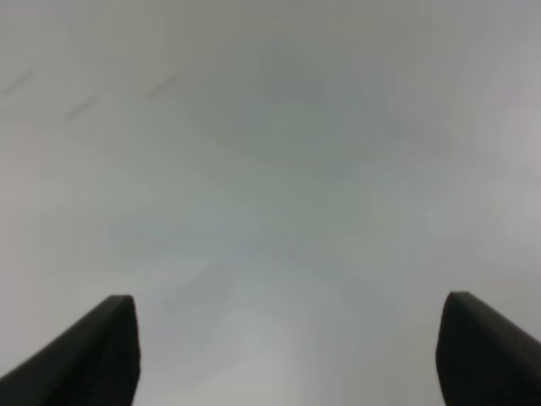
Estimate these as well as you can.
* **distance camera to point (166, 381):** 23.6 centimeters
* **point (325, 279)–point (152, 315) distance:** 8.1 centimeters
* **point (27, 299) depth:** 21.8 centimeters
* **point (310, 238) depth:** 23.6 centimeters
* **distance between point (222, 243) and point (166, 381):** 7.0 centimeters
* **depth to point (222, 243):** 22.8 centimeters
